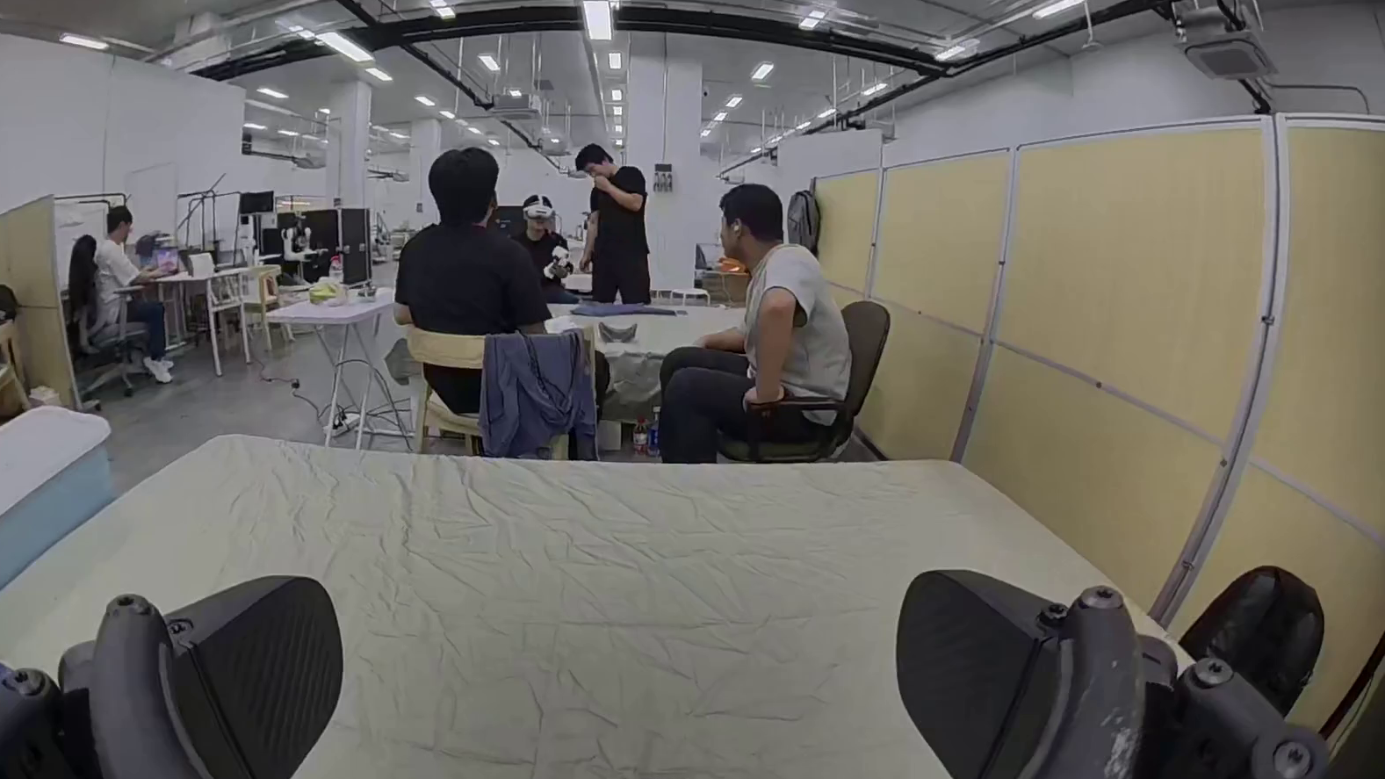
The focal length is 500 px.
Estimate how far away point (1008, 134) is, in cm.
555.8
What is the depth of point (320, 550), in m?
0.709
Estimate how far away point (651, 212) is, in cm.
651.3
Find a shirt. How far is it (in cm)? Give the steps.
Position in the image: (816, 364)
Endpoints: (797, 246), (797, 394)
Span in pixels = 394 - 246 = 148 px
Actual span ≈ 43.8 cm
Distance from the camera = focal length × actual span / span in pixels = 500 × 43.8 / 148 = 148.0 cm
